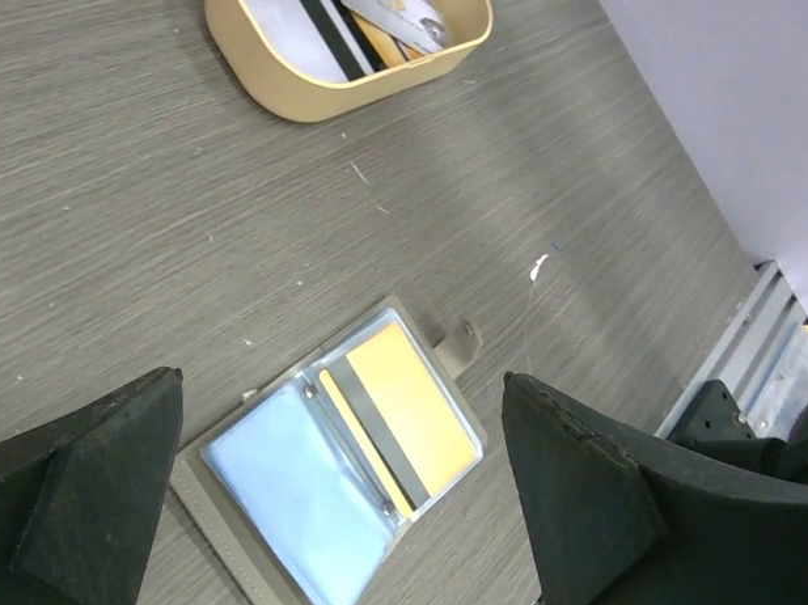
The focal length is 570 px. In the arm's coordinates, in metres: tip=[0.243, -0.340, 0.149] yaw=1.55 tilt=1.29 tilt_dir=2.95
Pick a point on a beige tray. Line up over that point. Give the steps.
Beige tray: at (307, 98)
Spot straight below the gripper: (223, 439)
Error right in the image ≈ 0.026 m
Error up in the image ≈ 0.178 m
Image right, in the arm's axes = (cos(yaw), sin(yaw)) = (cos(1.55), sin(1.55)) = (0.021, 1.000)
Image up, in the arm's axes = (-sin(yaw), cos(yaw)) = (-1.000, 0.021)
Move = error right × image right + error up × image up = 0.026 × (0.021, 1.000) + 0.178 × (-1.000, 0.021) = (-0.177, 0.030) m
New position = tip + move = (0.243, -0.340) + (-0.177, 0.030) = (0.066, -0.310) m
Distance to move = √((-0.177)² + 0.030²) = 0.180 m
Lined up to begin with (within 0.02 m)? 0.180 ≥ 0.02, so no
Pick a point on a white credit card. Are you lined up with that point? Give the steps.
White credit card: at (414, 32)
Spot straight below the gripper: (223, 439)
Error right in the image ≈ 0.105 m
Error up in the image ≈ 0.274 m
Image right, in the arm's axes = (cos(yaw), sin(yaw)) = (cos(1.55), sin(1.55)) = (0.021, 1.000)
Image up, in the arm's axes = (-sin(yaw), cos(yaw)) = (-1.000, 0.021)
Move = error right × image right + error up × image up = 0.105 × (0.021, 1.000) + 0.274 × (-1.000, 0.021) = (-0.272, 0.111) m
New position = tip + move = (0.243, -0.340) + (-0.272, 0.111) = (-0.029, -0.229) m
Distance to move = √((-0.272)² + 0.111²) = 0.294 m
Lined up (within 0.02 m)? 0.294 ≥ 0.02, so no
